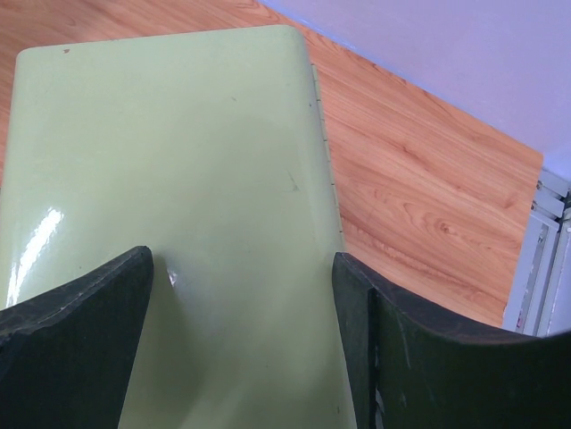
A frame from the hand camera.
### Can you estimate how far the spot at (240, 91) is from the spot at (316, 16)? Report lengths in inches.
12.8 in

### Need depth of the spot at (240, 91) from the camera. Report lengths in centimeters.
17.3 cm

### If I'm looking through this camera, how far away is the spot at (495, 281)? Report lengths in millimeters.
402 mm

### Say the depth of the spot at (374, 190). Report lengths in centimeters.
40.4 cm

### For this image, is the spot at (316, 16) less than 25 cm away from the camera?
no

